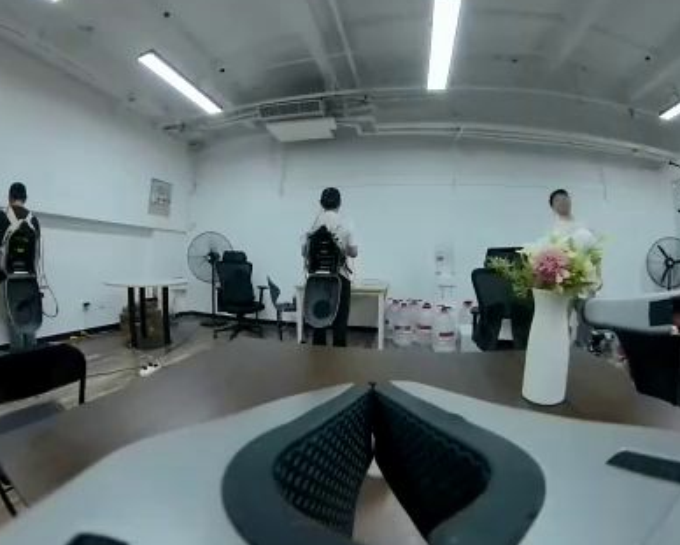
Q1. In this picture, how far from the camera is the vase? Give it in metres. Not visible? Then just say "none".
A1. 0.42 m

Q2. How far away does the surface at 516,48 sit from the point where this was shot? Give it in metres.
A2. 2.07 m

